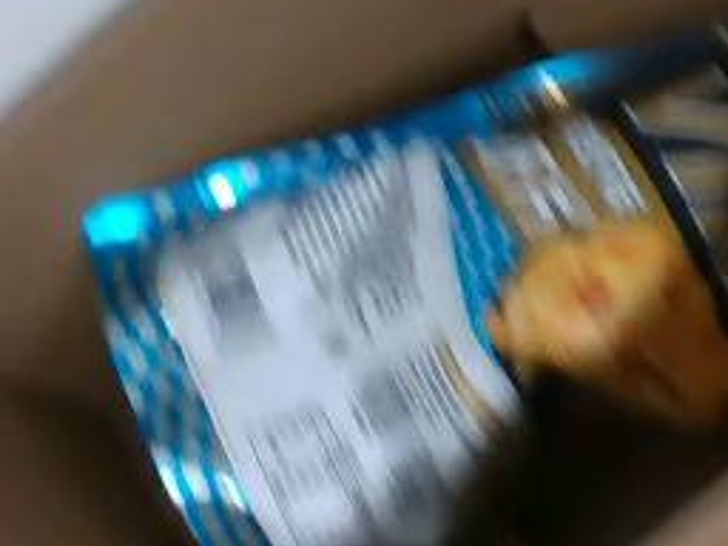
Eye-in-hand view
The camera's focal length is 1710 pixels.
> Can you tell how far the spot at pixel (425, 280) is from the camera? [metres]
0.482 metres
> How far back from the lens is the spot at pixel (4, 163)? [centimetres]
48.6 centimetres
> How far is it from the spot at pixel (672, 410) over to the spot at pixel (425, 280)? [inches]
3.1 inches
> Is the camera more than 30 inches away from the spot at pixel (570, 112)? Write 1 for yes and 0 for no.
0
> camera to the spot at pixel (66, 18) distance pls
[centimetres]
46.5 centimetres
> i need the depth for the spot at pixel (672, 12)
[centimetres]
55.6 centimetres
